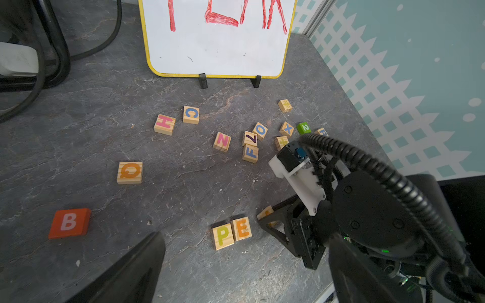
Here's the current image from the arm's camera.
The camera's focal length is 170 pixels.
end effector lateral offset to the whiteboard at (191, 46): left 4 in
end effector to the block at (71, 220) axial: 3 in
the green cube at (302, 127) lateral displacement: right 6 in
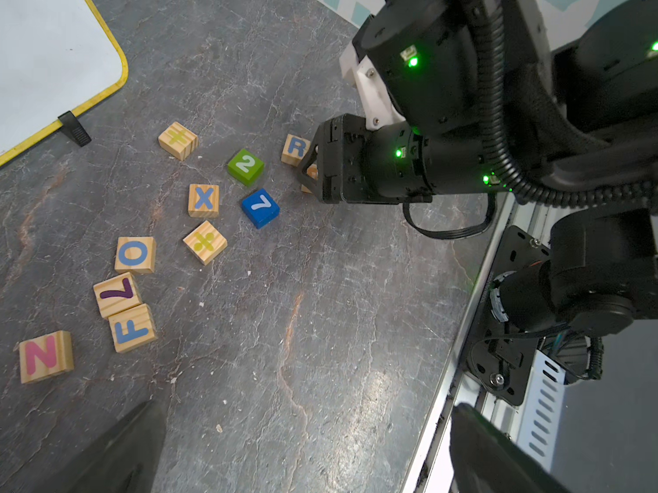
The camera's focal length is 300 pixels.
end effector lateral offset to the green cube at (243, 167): left 3 in
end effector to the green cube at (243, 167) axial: 11 in
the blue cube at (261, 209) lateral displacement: left 2 in
